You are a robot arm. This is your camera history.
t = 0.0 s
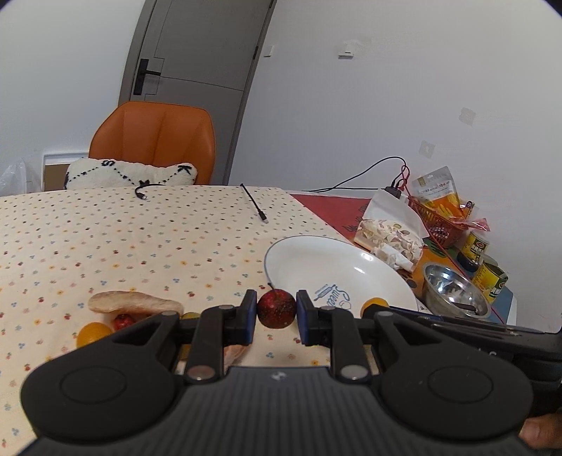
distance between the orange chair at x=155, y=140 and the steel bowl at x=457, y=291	101 centimeters
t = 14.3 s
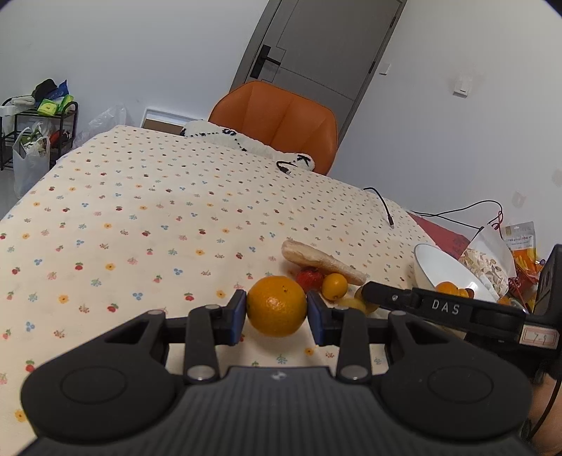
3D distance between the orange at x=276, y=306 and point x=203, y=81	168 centimeters
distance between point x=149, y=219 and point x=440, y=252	43 centimeters
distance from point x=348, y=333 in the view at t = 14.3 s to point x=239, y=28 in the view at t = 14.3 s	176 centimeters
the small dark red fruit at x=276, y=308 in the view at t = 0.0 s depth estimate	14 centimeters
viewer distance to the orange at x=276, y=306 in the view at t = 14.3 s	14 centimeters
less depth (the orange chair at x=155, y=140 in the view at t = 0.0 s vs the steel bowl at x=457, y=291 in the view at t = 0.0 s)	the steel bowl
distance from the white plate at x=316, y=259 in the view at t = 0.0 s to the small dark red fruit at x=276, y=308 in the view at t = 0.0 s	25 centimeters
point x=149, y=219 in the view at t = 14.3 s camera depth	23 centimeters
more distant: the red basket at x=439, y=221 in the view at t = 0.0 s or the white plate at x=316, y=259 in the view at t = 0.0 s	the red basket
